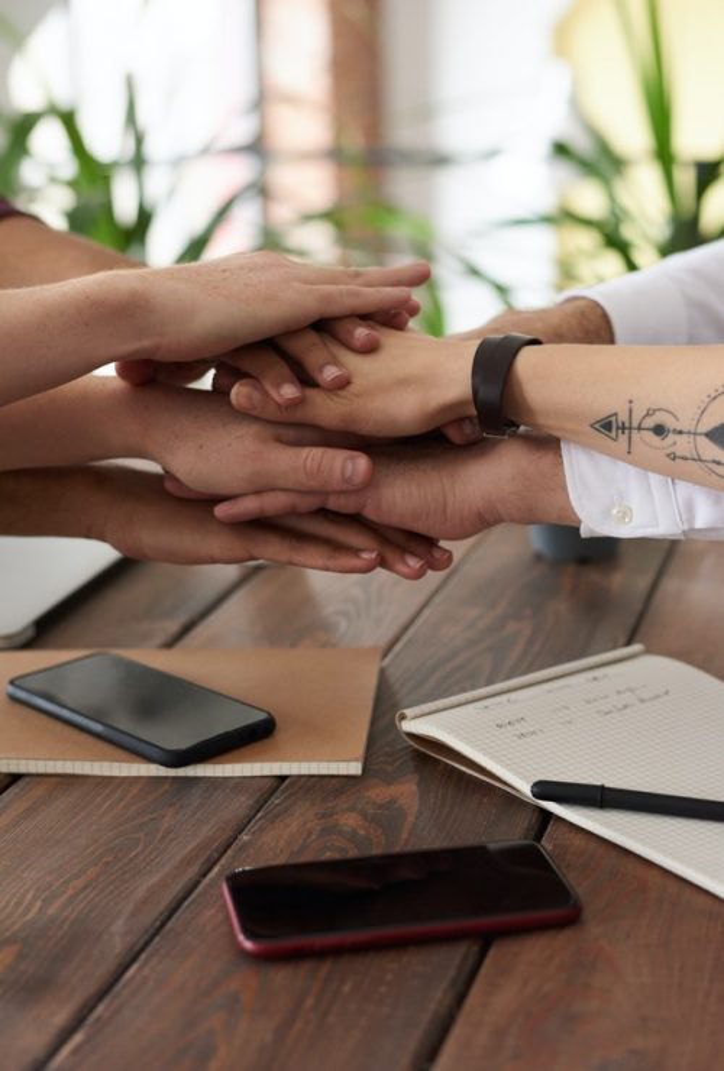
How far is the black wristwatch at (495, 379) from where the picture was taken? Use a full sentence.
The black wristwatch at (495, 379) has a depth from the camera of 113.5 centimetres.

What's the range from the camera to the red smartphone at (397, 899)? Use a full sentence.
The distance from the camera to the red smartphone at (397, 899) is 89.7 centimetres.

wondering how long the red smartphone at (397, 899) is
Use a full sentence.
Judging from the image, the red smartphone at (397, 899) is about 14.1 centimetres long.

